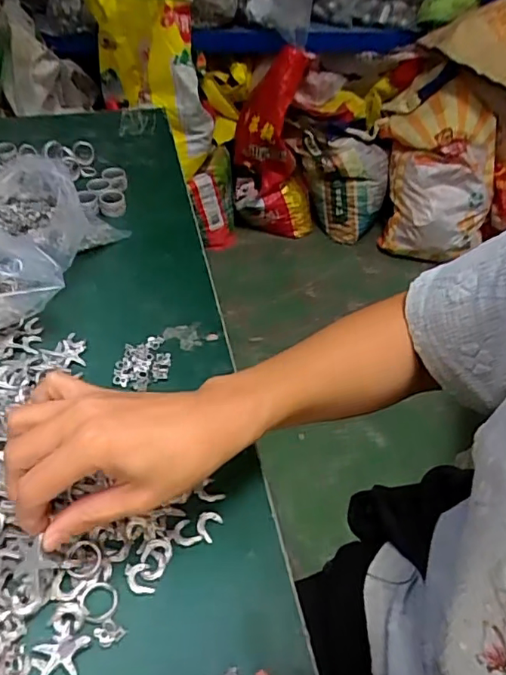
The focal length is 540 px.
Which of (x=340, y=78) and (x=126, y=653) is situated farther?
(x=340, y=78)

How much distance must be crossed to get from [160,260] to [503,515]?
40.0cm

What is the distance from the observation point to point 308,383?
1.121 ft

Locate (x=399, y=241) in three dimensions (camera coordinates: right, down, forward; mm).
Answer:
(476, -311, 1763)

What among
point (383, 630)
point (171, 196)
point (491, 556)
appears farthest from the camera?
point (171, 196)

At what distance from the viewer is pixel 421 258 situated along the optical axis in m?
1.771

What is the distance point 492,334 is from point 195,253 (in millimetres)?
314

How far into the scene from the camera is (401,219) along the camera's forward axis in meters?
1.753

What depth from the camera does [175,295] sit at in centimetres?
51.6

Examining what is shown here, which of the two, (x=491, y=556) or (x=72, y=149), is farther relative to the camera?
(x=72, y=149)

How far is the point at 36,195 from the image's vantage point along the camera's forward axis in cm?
56.9

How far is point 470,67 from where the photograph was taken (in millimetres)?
1569

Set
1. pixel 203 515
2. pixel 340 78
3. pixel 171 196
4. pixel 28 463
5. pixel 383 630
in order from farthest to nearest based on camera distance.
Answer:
pixel 340 78
pixel 171 196
pixel 383 630
pixel 203 515
pixel 28 463

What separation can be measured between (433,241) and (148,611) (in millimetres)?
1643

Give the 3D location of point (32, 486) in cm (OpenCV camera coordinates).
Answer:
(-10.7, 7.2, 26.3)

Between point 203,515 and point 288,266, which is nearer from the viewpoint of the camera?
point 203,515

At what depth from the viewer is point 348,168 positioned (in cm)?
177.7

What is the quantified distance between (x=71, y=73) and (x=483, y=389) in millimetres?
1564

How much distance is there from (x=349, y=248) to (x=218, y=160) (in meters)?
0.520

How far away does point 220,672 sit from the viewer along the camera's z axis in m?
0.291

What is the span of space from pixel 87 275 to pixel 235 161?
1.375 m

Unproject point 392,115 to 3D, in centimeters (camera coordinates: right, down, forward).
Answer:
(45.6, -72.6, 177.2)

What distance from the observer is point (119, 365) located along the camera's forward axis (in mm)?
436
